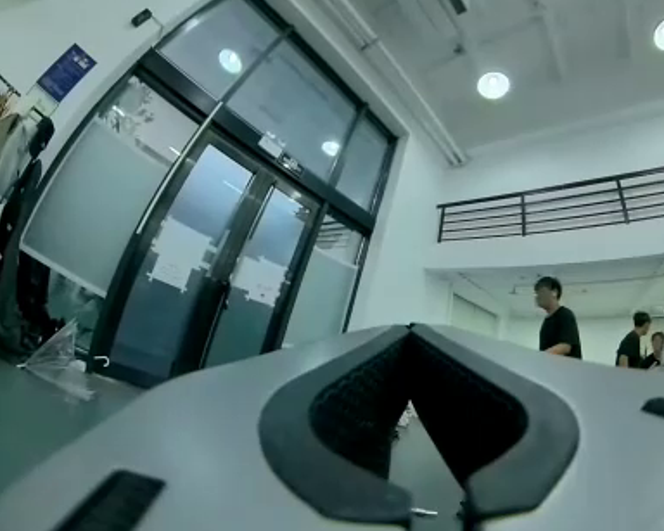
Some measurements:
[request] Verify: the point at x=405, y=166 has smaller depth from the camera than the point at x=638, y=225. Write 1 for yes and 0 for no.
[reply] 0
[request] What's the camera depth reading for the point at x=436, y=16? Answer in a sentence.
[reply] It's about 263 centimetres away.
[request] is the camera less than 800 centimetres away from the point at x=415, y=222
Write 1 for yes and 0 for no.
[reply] 1
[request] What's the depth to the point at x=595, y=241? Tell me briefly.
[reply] 245 centimetres or so.
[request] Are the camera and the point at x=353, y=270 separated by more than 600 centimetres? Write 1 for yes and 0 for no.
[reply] 0
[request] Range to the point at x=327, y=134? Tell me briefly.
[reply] About 369 centimetres from the camera.
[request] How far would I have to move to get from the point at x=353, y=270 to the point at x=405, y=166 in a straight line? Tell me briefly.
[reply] Around 207 centimetres.
